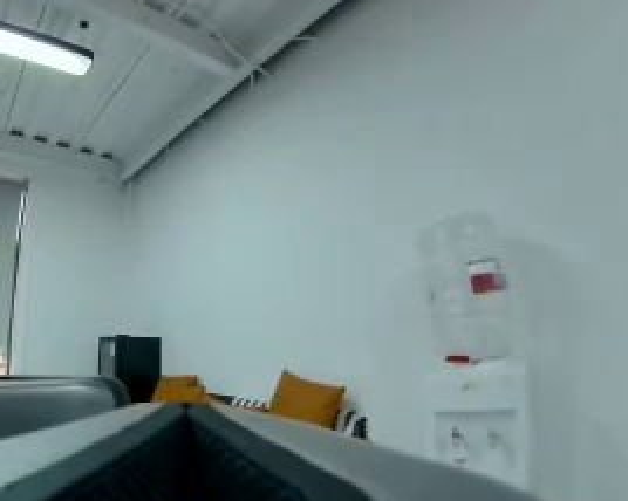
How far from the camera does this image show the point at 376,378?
1.609 m

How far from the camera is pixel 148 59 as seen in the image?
2122mm

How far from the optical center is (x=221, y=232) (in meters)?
2.379

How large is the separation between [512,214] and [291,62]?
1598 millimetres

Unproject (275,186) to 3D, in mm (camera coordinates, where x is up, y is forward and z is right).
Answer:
(390, 2132, -224)

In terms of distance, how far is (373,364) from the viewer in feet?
5.334

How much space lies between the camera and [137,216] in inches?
126.75

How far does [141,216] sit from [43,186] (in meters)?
1.090

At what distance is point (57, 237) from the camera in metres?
2.779

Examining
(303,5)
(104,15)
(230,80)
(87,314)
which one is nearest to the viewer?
(104,15)

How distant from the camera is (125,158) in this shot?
3.293 meters

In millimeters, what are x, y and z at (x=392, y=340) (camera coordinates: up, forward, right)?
(-389, 1594, 348)

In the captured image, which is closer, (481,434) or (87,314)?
(481,434)

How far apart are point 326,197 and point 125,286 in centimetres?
240.1

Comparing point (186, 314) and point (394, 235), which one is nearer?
point (394, 235)

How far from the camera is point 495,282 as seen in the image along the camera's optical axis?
45.75 inches

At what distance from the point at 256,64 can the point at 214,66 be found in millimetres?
284

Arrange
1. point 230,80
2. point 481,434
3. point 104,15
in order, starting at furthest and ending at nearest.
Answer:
point 230,80 → point 104,15 → point 481,434

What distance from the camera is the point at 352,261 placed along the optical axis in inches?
69.60

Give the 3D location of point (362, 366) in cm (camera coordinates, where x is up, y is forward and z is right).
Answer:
(-52.7, 165.9, 23.3)

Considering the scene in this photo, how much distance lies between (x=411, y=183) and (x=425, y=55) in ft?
2.080

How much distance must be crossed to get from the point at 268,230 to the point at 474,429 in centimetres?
147.2

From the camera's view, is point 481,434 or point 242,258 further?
point 242,258
